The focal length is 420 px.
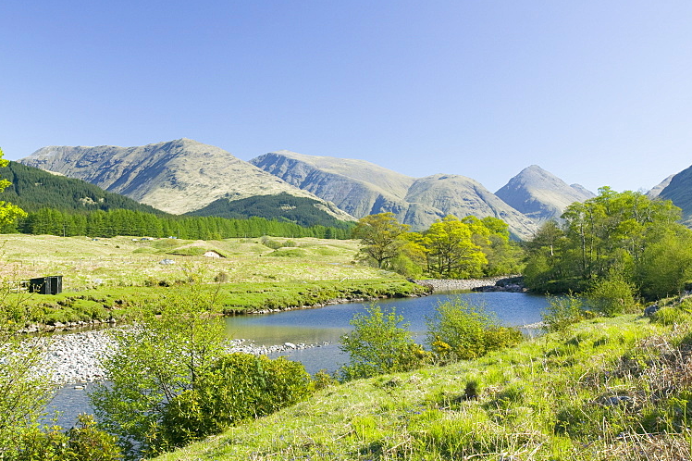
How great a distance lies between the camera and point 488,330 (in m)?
23.2

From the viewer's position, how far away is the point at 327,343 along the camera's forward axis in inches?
1333

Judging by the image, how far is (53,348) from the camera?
26.6 metres

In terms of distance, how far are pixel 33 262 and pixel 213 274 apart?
25.1 meters

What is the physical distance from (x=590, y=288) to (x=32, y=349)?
5155 centimetres

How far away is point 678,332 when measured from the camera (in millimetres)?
9124

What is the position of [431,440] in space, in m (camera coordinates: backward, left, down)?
(-6.64, -1.30, 3.27)

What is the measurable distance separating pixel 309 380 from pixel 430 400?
668 centimetres

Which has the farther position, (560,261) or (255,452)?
(560,261)

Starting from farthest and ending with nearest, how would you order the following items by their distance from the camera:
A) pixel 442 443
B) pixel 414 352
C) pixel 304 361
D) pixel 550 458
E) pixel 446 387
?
pixel 304 361 → pixel 414 352 → pixel 446 387 → pixel 442 443 → pixel 550 458

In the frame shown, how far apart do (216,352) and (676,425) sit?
1217 centimetres

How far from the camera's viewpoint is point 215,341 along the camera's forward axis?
14093mm

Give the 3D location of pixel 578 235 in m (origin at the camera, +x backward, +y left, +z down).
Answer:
(-67.48, -34.75, 0.90)

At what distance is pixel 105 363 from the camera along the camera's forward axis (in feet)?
41.5

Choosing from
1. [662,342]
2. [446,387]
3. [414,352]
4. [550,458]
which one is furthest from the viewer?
[414,352]

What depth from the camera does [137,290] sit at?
45779 millimetres

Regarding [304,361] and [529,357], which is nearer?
[529,357]

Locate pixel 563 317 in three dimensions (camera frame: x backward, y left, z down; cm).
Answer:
(-2306, -1119, 460)

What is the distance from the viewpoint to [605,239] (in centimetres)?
6522

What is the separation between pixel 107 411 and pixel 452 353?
14671 mm

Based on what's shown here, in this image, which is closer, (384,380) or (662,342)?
(662,342)

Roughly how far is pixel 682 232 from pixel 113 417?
6352cm

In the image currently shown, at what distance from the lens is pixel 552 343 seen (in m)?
14.5
